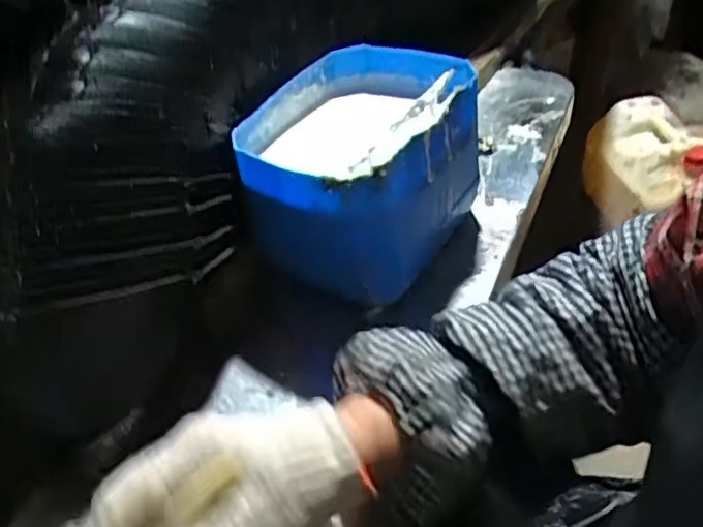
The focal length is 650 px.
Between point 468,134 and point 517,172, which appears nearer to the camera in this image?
point 468,134

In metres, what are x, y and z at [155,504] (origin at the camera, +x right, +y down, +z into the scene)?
(-0.083, 0.103, 0.275)

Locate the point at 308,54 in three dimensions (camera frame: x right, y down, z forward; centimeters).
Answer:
(-4.5, -21.8, 67.0)

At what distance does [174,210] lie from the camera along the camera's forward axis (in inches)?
16.38

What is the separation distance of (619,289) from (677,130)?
1105 mm

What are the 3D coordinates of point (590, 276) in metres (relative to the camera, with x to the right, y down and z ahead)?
(0.136, 0.007, 0.365)

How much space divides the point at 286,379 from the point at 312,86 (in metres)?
0.251

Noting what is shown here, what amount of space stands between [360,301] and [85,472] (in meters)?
0.235

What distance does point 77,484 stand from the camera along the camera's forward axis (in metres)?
0.409

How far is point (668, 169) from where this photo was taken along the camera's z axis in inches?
48.99

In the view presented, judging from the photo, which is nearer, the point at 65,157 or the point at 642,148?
the point at 65,157

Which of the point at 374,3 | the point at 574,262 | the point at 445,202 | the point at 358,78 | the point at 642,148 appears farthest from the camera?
the point at 642,148

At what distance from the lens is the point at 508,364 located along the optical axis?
13.14 inches

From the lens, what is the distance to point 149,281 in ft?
1.305

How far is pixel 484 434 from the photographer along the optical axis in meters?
0.320

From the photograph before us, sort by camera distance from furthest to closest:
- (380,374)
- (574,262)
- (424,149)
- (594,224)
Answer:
(594,224), (424,149), (574,262), (380,374)

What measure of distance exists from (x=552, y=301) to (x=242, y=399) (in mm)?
218

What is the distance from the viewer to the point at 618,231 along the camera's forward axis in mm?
376

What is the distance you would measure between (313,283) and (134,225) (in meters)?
0.158

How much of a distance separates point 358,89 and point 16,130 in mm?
286

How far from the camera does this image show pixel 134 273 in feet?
1.301

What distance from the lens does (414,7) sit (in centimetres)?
83.7

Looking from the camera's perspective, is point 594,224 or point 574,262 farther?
point 594,224
